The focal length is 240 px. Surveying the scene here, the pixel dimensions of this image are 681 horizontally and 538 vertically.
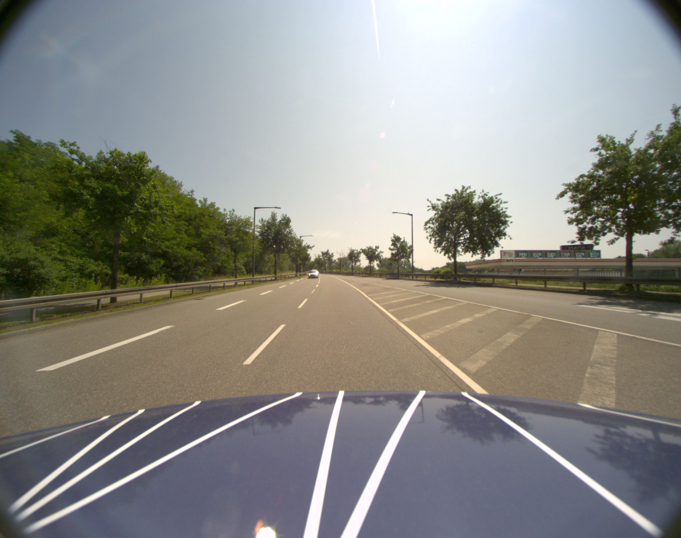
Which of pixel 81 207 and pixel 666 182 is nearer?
pixel 81 207

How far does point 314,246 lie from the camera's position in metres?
44.6

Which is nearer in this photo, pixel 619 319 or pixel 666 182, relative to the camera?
pixel 619 319

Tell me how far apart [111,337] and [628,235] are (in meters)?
20.1

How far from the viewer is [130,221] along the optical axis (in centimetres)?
1223

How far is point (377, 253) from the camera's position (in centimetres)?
4824

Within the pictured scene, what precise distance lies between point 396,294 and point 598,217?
10144 millimetres

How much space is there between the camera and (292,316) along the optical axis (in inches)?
345

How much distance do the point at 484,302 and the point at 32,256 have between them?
21.1 meters

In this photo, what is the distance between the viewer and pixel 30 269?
453 inches

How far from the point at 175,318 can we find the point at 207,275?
1819cm

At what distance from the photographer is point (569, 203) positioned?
1064 cm

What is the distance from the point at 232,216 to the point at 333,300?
14.4 m

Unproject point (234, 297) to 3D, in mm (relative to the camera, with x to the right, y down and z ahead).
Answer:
(-6854, 1657, 15300)

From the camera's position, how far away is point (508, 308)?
30.3ft

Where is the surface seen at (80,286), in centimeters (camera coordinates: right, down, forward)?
(-1629, 92, 1492)

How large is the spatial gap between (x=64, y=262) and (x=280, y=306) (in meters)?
15.6

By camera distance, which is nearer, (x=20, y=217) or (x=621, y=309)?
(x=621, y=309)

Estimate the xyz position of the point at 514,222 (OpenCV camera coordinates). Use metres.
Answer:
(15.50, -4.43, 21.51)

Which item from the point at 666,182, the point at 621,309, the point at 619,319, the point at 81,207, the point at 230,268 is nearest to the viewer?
the point at 619,319

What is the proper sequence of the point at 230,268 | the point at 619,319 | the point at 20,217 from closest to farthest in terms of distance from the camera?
the point at 619,319 < the point at 20,217 < the point at 230,268

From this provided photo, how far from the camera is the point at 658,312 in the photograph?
779 centimetres

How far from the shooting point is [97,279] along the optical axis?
1616cm
